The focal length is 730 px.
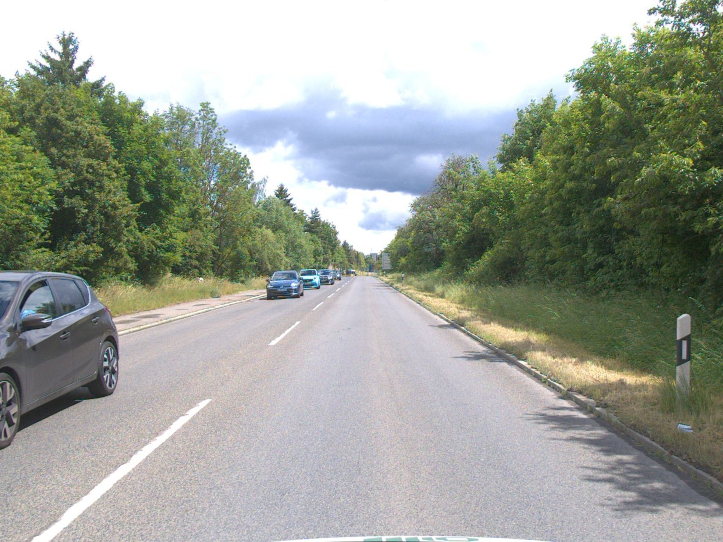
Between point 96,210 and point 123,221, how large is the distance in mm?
1154

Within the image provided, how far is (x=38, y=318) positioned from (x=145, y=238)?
29.5m

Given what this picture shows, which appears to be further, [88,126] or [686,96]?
[88,126]

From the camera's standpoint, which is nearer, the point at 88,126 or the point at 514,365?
the point at 514,365

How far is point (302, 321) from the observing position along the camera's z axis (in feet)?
68.2

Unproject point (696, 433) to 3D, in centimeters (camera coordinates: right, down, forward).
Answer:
(277, 129, 596)

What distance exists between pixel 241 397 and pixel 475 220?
38712 mm

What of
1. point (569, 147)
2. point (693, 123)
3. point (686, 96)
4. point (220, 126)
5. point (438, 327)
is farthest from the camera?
point (220, 126)

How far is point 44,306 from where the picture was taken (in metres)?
8.43

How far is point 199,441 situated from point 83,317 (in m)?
2.26

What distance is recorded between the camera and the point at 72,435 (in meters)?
6.97

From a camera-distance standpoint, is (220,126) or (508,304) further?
(220,126)

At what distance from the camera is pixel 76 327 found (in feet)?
27.5

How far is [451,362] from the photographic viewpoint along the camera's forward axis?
40.0 ft

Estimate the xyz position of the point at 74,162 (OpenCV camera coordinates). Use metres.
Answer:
(-12.04, -4.35, 31.03)

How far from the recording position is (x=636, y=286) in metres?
19.2

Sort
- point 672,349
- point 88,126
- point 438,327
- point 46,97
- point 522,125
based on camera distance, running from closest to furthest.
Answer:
point 672,349 < point 438,327 < point 46,97 < point 88,126 < point 522,125

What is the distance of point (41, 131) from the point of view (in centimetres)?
3011

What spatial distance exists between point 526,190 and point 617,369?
72.6 feet

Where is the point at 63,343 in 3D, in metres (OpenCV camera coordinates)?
(-3.15, 0.73, 7.80)

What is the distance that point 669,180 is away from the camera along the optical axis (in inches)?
506

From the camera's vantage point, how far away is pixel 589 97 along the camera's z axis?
1936cm

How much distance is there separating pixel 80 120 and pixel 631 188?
26835mm
